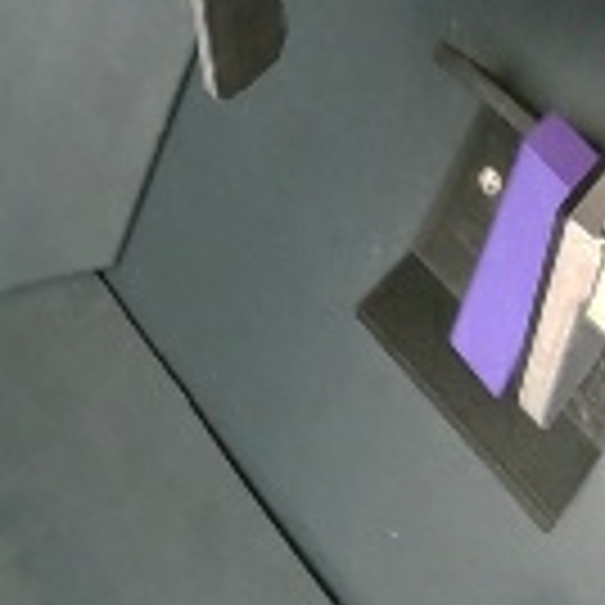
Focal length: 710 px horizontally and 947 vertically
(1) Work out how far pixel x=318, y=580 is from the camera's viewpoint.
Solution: Pixel x=318, y=580 sits about 41.1cm away.
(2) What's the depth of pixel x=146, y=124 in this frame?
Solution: About 44.9cm from the camera.
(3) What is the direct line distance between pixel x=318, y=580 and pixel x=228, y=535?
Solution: Best guess: 5.7cm.
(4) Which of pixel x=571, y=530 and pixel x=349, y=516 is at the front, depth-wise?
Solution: Should be pixel x=571, y=530.
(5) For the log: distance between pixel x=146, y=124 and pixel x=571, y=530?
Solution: Estimated: 30.5cm.
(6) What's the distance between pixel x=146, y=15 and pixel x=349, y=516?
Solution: Looks like 25.0cm.
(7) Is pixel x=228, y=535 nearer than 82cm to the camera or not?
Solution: yes
